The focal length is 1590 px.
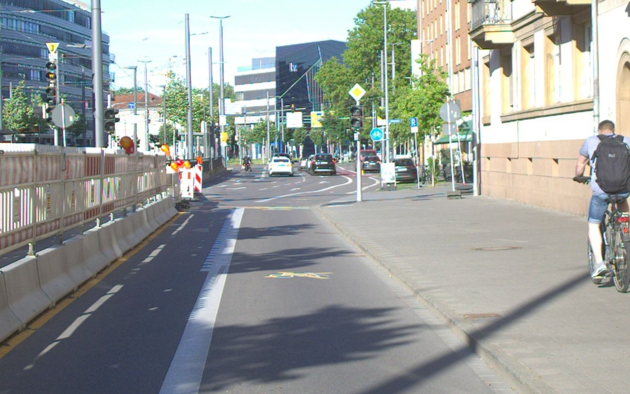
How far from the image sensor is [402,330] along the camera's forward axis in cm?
1405

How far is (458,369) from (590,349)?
109 centimetres

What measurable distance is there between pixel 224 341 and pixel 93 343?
1084 mm

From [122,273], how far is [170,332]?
6.65 meters

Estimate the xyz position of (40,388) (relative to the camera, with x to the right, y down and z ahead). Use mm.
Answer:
(-1817, 1257, 10490)

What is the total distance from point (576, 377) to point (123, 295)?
25.7 ft

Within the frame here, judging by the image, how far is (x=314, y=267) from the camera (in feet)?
72.8

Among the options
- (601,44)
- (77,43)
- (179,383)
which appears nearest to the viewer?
(179,383)

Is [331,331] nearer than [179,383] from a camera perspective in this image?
No

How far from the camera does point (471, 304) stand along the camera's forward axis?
51.6 ft

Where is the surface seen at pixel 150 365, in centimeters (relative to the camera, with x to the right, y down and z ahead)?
(-120, 122, 1159)

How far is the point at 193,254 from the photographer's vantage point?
24527mm

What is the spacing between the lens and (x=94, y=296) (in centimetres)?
1729

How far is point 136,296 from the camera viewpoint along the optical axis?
56.6 ft

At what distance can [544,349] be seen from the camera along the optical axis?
12.1 m

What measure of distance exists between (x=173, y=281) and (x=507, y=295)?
4.78m

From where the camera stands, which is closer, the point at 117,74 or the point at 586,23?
the point at 586,23

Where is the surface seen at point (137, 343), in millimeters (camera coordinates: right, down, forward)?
(-1462, 1200, 13066)

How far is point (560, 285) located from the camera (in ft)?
56.8

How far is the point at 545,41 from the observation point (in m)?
39.4

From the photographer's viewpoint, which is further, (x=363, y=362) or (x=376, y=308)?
(x=376, y=308)

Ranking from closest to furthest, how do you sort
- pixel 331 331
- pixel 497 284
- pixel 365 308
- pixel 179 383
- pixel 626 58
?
pixel 179 383 → pixel 331 331 → pixel 365 308 → pixel 497 284 → pixel 626 58

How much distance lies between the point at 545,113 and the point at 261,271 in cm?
1971
